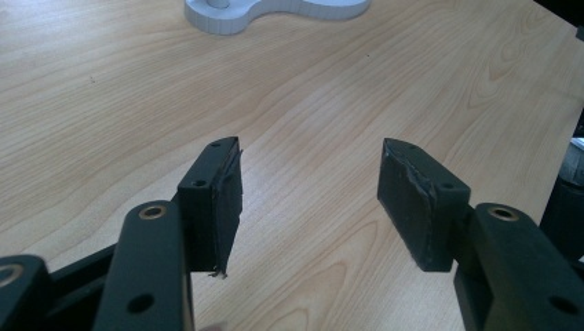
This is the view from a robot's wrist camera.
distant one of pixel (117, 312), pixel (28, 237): Pixel (28, 237).
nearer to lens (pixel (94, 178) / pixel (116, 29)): Pixel (94, 178).
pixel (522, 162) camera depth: 11 in.
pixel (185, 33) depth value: 10 in.
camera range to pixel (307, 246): 7 in.
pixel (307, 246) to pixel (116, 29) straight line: 9 in.
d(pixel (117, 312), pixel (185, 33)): 10 in.
